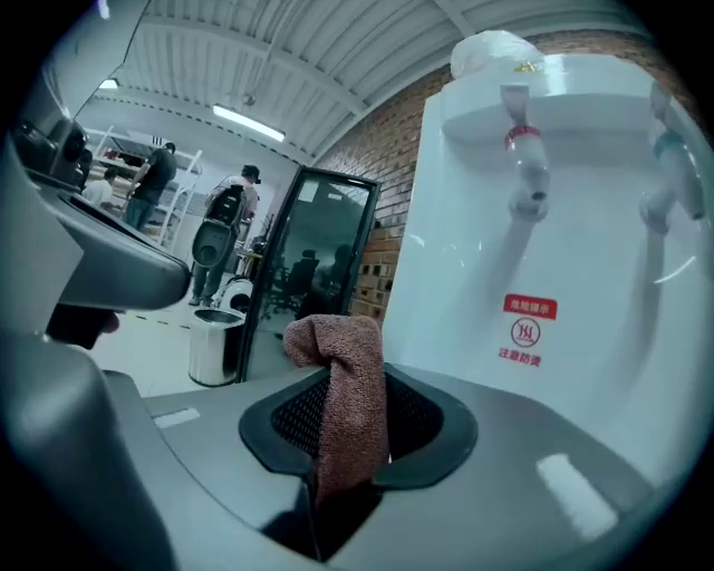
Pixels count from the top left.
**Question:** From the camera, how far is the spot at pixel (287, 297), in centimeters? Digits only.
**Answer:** 61.4

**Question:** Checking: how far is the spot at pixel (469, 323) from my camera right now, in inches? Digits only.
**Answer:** 4.1

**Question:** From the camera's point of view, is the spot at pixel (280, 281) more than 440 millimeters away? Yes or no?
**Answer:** Yes

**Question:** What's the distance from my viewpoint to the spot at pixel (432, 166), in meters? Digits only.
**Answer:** 0.126

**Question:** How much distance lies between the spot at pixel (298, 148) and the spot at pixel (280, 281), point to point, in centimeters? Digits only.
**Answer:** 337.6

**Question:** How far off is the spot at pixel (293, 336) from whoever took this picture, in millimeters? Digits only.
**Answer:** 110

